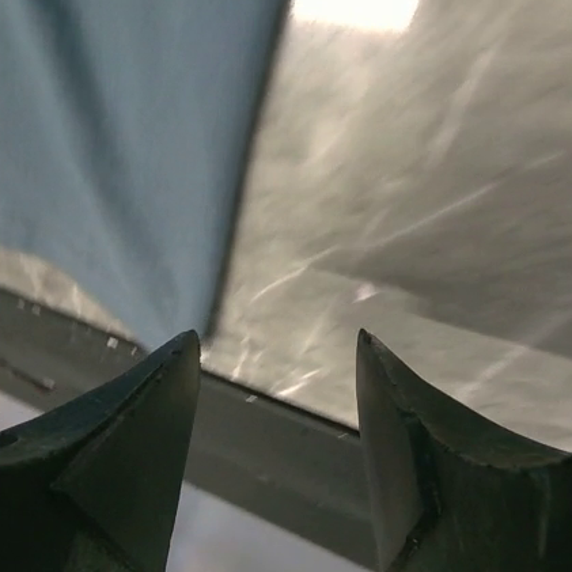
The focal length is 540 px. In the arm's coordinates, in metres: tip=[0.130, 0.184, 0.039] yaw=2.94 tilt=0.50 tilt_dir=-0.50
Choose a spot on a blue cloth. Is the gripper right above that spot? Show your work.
Blue cloth: pixel (61, 101)
Going straight down, the gripper lands at: (322, 281)
Error right in the image: about -0.092 m
Error up in the image: about 0.042 m
Image right, in the arm's axes = (cos(yaw), sin(yaw)) = (cos(2.94), sin(2.94)) = (-0.980, 0.200)
Image up, in the arm's axes = (-sin(yaw), cos(yaw)) = (-0.200, -0.980)
Move = error right * image right + error up * image up = -0.092 * (-0.980, 0.200) + 0.042 * (-0.200, -0.980) = (0.082, -0.060) m
Goal = tip + move = (0.130, 0.184) + (0.082, -0.060) = (0.212, 0.124) m
Length of the move = sqrt(0.082^2 + (-0.060)^2) = 0.102 m
Lined up (within 0.02 m)? 0.102 >= 0.02, so no
